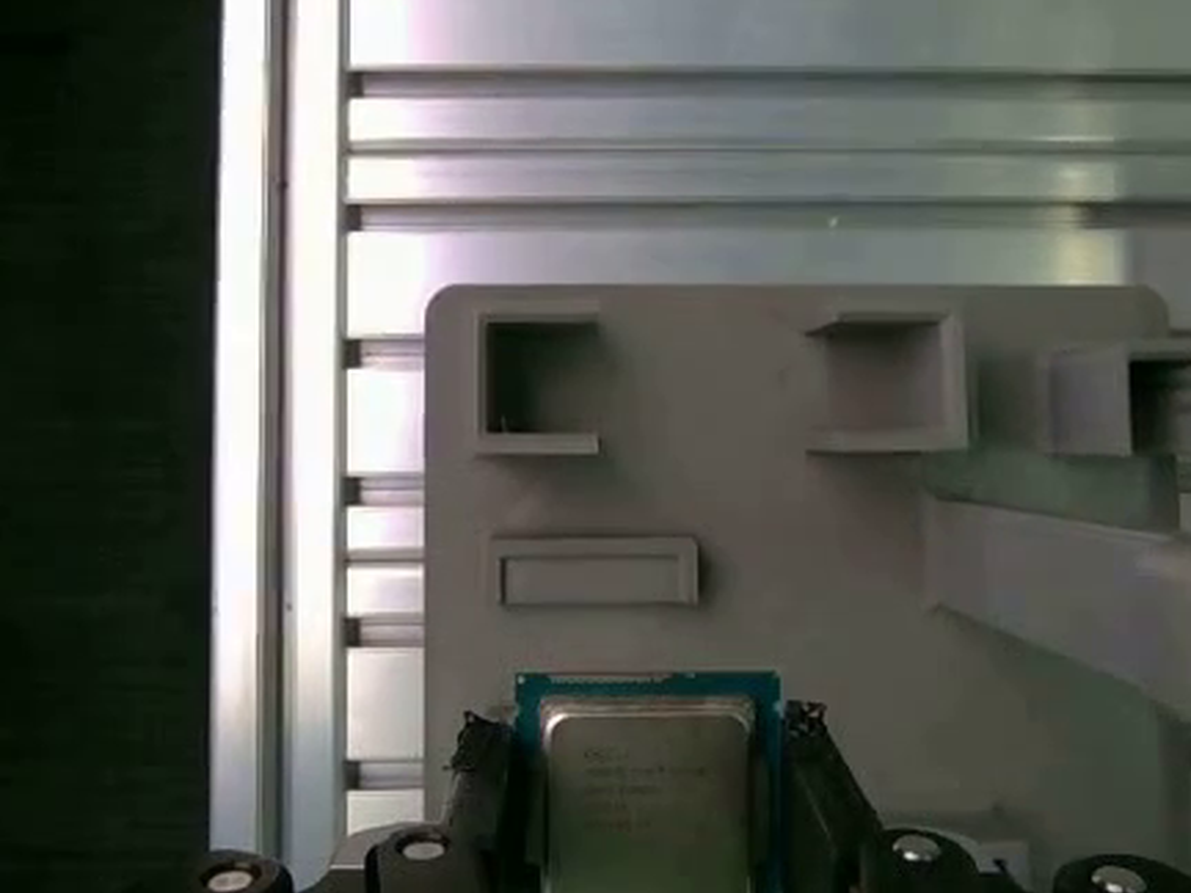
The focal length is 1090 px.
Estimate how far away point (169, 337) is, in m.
1.16
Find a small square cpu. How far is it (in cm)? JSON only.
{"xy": [660, 764], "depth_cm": 14.3}
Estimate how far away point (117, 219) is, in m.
1.17
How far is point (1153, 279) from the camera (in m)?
0.33
